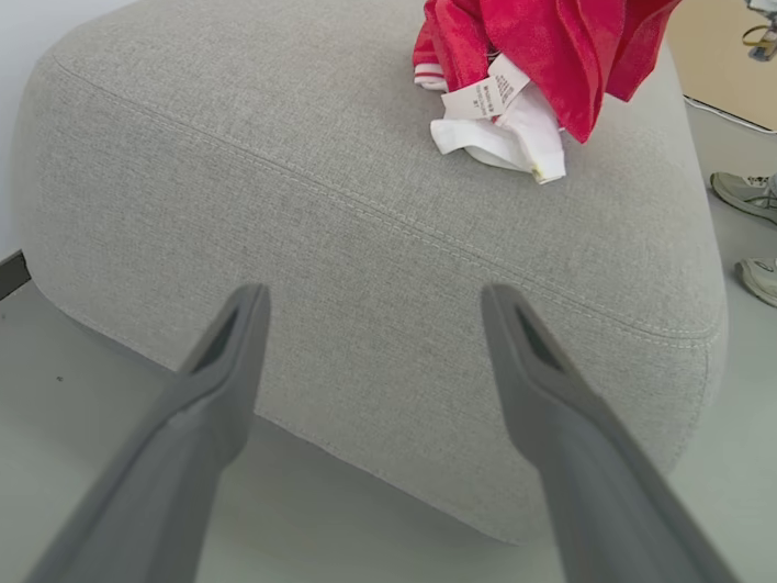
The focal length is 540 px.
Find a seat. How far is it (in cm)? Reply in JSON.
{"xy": [299, 142], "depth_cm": 33.8}
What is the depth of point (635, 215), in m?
0.352
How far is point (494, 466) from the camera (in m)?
0.361
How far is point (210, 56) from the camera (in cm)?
37.1
